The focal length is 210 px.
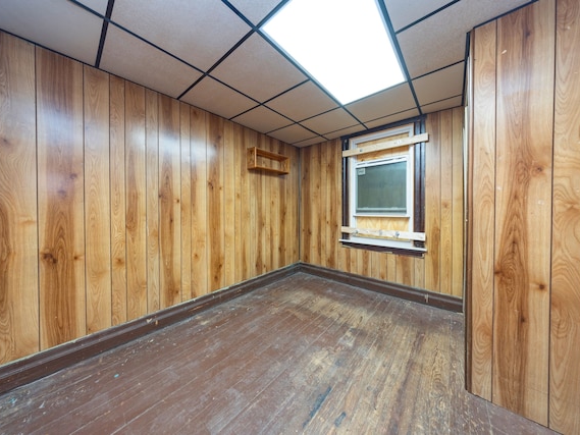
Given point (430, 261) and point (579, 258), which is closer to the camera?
point (579, 258)

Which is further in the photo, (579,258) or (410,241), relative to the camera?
(410,241)

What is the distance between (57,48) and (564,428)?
12.1 ft

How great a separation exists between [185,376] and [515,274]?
212 centimetres

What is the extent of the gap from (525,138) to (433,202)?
144 centimetres

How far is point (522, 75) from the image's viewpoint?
1.24 meters

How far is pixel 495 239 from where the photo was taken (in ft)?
4.32

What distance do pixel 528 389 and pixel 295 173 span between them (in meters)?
3.27

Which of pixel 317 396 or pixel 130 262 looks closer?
pixel 317 396

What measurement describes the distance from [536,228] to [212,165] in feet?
8.56

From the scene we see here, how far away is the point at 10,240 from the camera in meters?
1.24

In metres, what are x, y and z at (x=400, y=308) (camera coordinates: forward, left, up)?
(2.51, -1.24, -1.04)

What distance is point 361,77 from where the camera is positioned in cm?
182

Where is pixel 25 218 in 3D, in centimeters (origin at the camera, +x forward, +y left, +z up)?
(129, 174, -1)

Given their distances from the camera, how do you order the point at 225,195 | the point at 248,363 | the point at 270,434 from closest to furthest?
the point at 270,434
the point at 248,363
the point at 225,195

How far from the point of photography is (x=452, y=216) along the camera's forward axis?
8.18 ft

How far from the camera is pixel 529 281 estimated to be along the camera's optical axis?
1.23 m

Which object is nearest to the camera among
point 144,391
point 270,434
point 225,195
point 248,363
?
point 270,434

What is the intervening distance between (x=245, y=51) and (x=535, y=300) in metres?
2.28

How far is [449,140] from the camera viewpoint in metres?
2.49

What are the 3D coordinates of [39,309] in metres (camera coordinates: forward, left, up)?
(1.34, 1.72, -0.62)

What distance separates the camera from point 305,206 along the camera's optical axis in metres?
3.76

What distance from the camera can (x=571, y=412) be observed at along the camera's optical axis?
1149 mm
